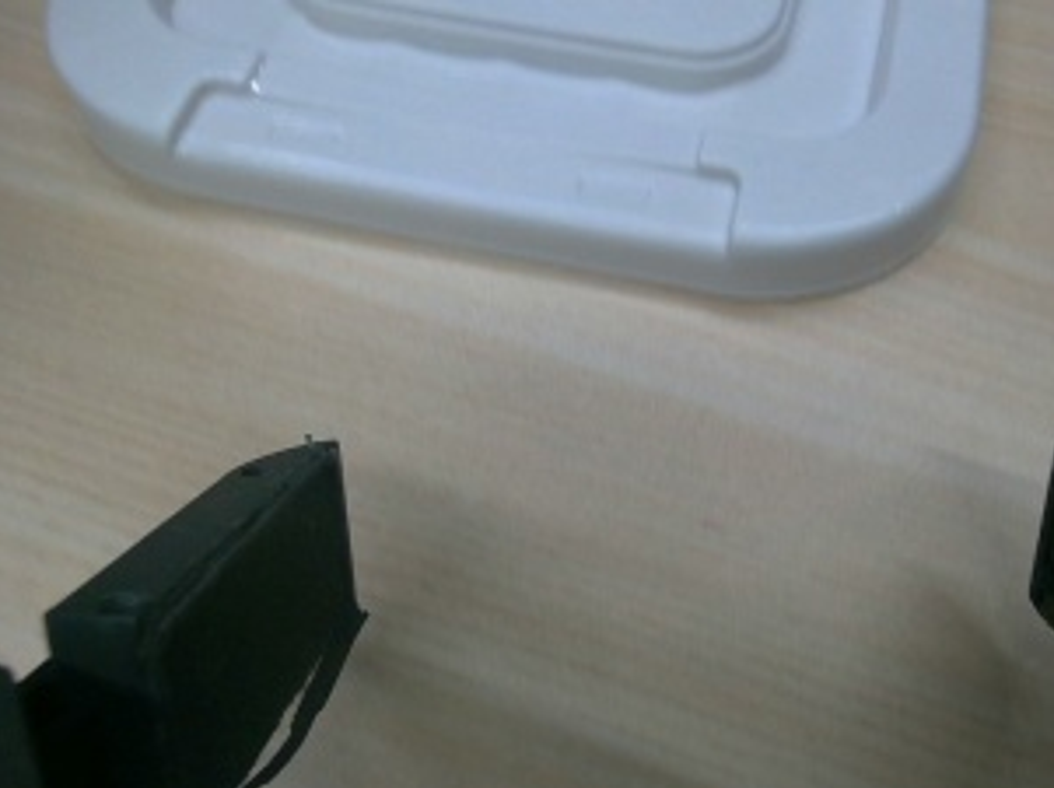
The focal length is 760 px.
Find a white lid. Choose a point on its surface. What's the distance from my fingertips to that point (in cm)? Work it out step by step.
Where the fingertips would meet: pixel (682, 464), depth ≈ 11.2 cm
White lid: pixel (698, 145), depth ≈ 12.9 cm
Forward = object depth - fingertip depth = 12.9 - 11.2 = 1.7 cm
Right of the fingertips ≈ 0.4 cm
Down from the fingertips ≈ -5.3 cm
Distance = sqrt(forward^2 + right^2 + down^2) = sqrt(1.7^2 + 0.4^2 + (-5.3)^2) = 5.6 cm
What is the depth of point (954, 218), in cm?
13.5
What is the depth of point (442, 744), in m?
0.098
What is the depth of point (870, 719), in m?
0.100
